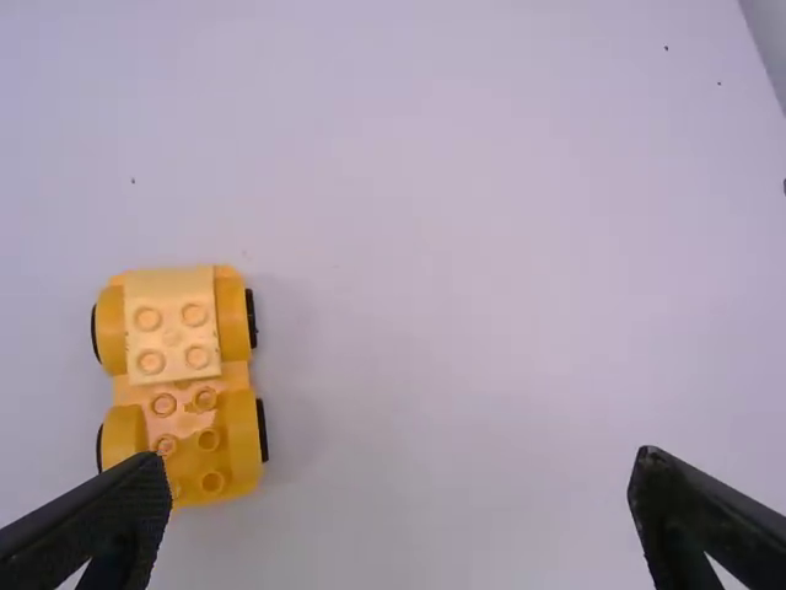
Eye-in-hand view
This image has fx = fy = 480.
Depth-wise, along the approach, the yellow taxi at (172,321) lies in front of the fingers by 0.088 m.
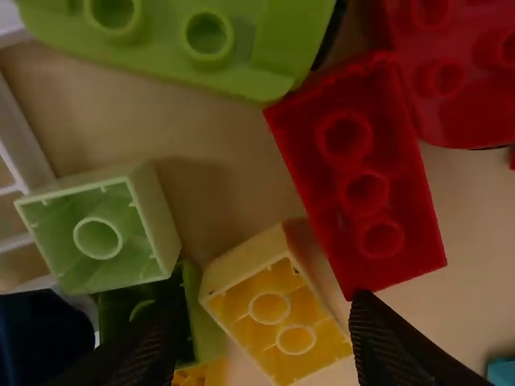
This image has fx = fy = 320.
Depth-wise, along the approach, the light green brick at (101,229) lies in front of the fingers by 0.012 m.
